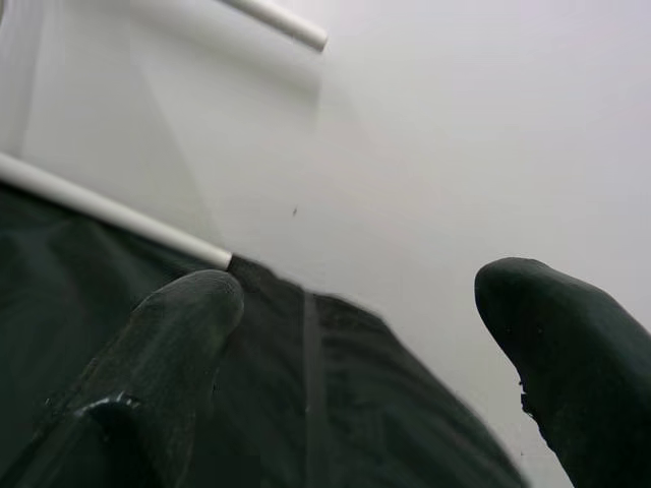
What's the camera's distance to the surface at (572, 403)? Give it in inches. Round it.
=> 3 in
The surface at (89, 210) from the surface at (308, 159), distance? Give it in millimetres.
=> 300 mm
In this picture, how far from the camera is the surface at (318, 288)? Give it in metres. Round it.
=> 0.63 m
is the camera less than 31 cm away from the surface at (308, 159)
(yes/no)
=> no
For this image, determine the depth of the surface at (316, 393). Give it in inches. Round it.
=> 13 in
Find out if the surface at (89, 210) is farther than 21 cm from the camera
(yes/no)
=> yes
